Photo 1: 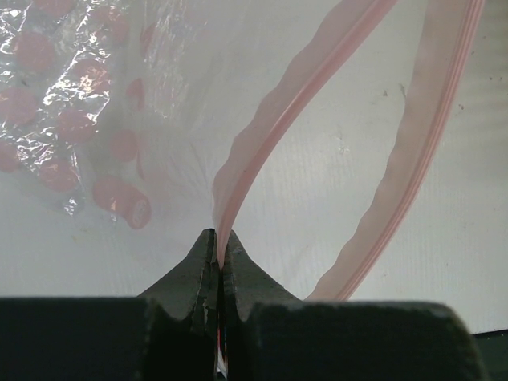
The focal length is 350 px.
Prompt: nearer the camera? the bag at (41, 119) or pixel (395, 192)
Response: the bag at (41, 119)

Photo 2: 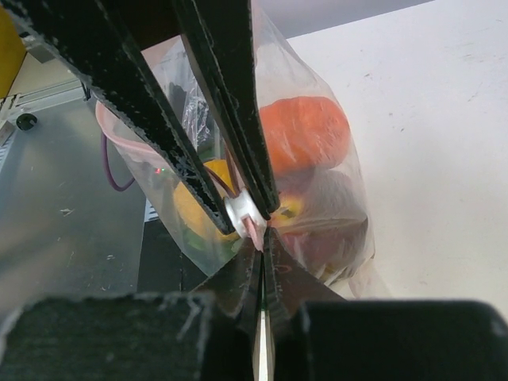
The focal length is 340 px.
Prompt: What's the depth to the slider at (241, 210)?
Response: 4.6 inches

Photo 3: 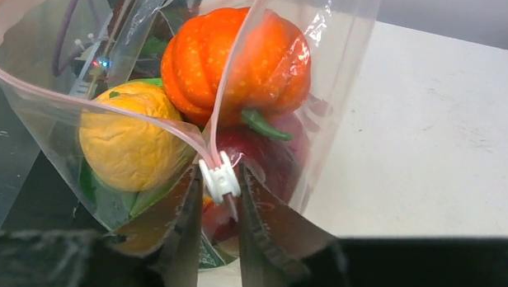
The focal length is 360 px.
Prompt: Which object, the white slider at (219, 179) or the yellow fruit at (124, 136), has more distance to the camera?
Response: the yellow fruit

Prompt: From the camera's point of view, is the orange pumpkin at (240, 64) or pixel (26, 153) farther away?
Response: pixel (26, 153)

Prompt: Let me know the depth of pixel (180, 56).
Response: 6.9 inches

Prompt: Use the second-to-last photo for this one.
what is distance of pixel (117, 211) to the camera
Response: 22.5 inches

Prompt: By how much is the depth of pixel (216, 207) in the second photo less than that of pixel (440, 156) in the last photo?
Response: 17.0 inches

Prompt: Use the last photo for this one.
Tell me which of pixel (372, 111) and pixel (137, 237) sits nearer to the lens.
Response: pixel (137, 237)

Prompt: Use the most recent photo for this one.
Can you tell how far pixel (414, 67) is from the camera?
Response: 26.1 inches

